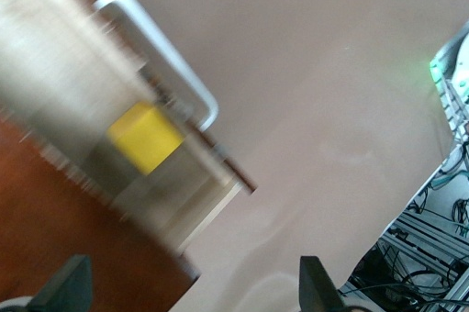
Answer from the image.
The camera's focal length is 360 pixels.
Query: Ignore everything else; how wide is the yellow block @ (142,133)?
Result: 6.5 centimeters.
